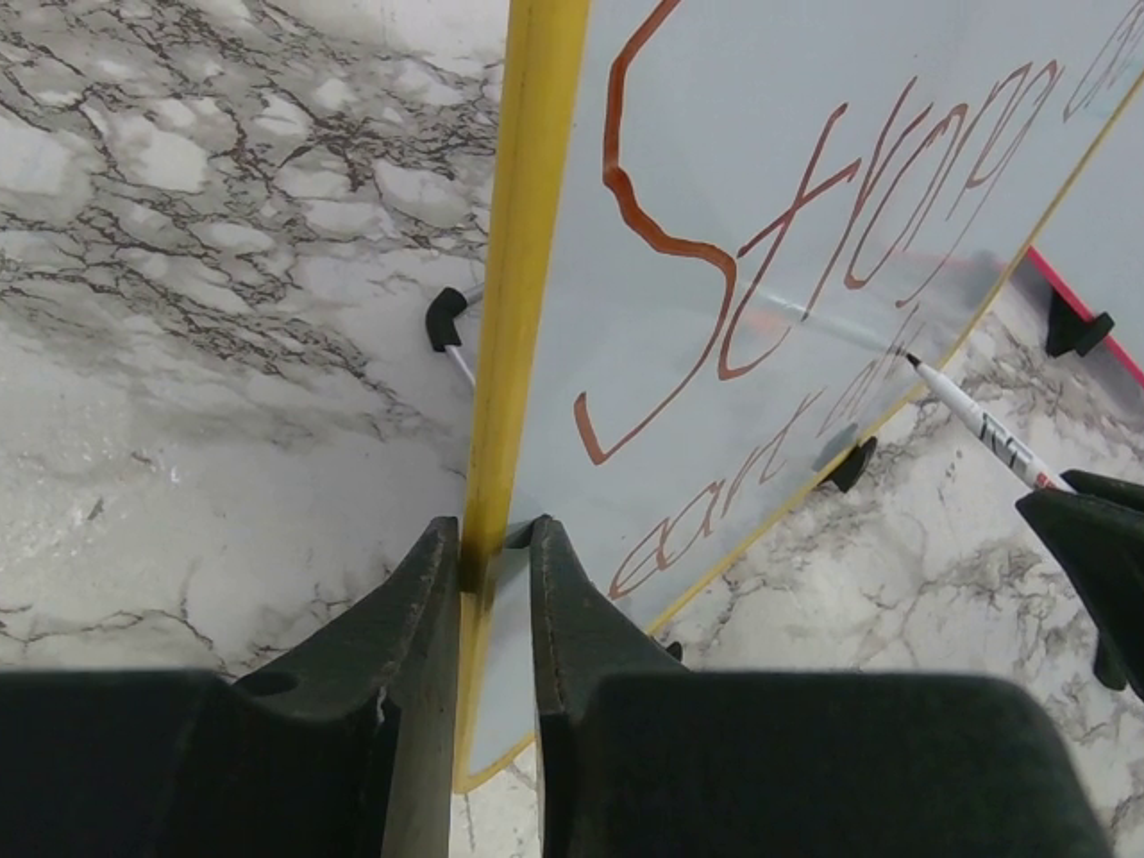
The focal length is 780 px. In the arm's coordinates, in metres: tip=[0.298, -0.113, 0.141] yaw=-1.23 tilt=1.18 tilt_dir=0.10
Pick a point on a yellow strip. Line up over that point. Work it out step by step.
Yellow strip: pixel (546, 49)
Spot straight below the gripper: (314, 577)
Gap right in the picture ≈ -0.037 m, after correcting for the viewing angle (in raw pixels, the point is right of the landing spot)
Gap up in the picture ≈ 0.036 m
Picture right, in the arm's axes = (cos(yaw), sin(yaw)) = (cos(-1.23), sin(-1.23)) = (0.334, -0.942)
Picture up, in the arm's axes = (-sin(yaw), cos(yaw)) = (0.942, 0.334)
Move = gap right · picture right + gap up · picture up = -0.037 · (0.334, -0.942) + 0.036 · (0.942, 0.334) = (0.022, 0.047) m
Target = tip + move = (0.298, -0.113) + (0.022, 0.047) = (0.320, -0.066) m
Distance to move = √(0.022² + 0.047²) = 0.052 m
Lined up to begin with (within 0.02 m)? 0.052 ≥ 0.02, so no
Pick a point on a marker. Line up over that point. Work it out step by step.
Marker: pixel (992, 433)
Spot straight below the gripper: (314, 577)
Gap right in the picture ≈ 0.232 m
Gap up in the picture ≈ 0.056 m
Picture right, in the arm's axes = (cos(yaw), sin(yaw)) = (cos(-1.23), sin(-1.23)) = (0.334, -0.942)
Picture up, in the arm's axes = (-sin(yaw), cos(yaw)) = (0.942, 0.334)
Move = gap right · picture right + gap up · picture up = 0.232 · (0.334, -0.942) + 0.056 · (0.942, 0.334) = (0.130, -0.200) m
Target = tip + move = (0.298, -0.113) + (0.130, -0.200) = (0.428, -0.313) m
Distance to move = √(0.130² + (-0.200)²) = 0.239 m
Lined up to begin with (within 0.02 m)? 0.239 ≥ 0.02, so no
